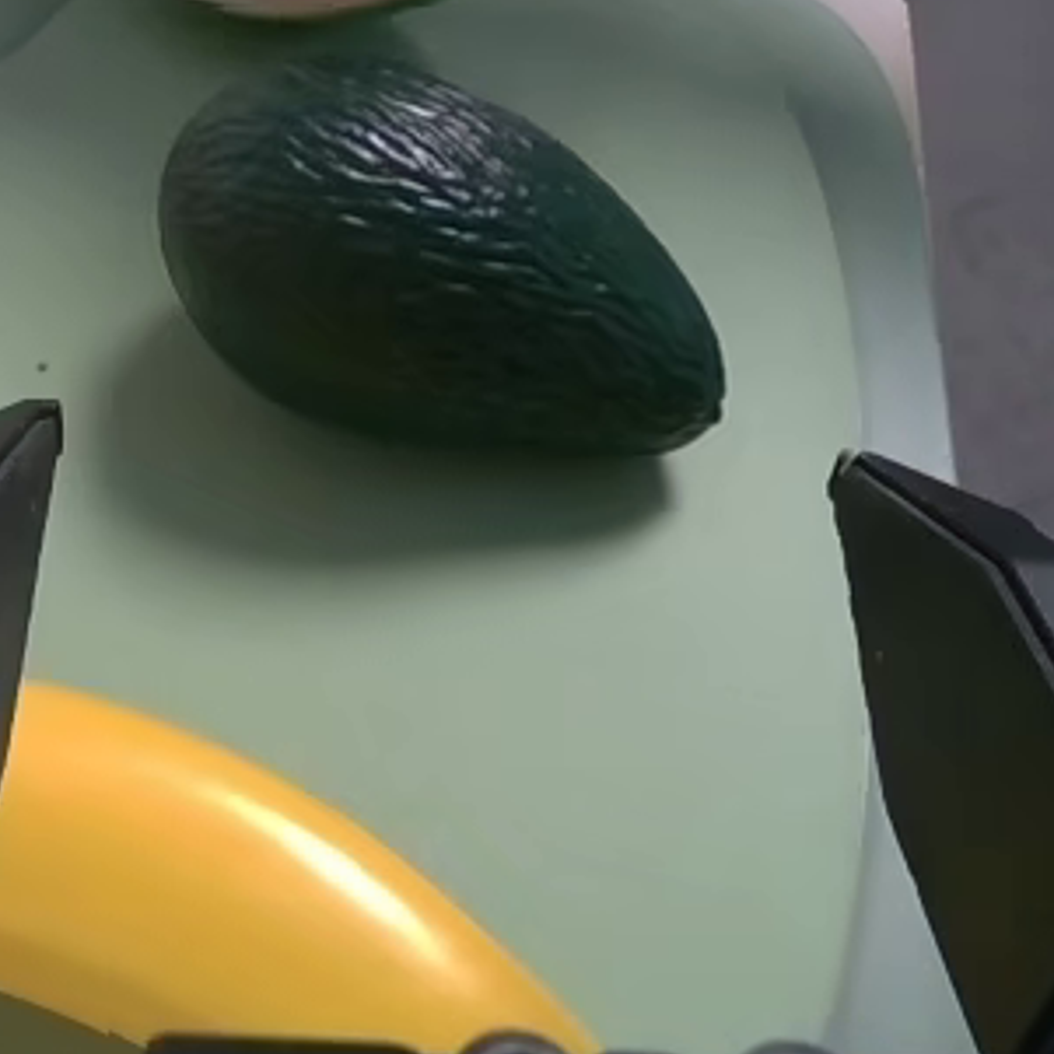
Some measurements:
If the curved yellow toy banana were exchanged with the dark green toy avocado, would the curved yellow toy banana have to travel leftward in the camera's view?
no

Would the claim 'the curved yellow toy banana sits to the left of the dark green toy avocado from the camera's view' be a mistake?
no

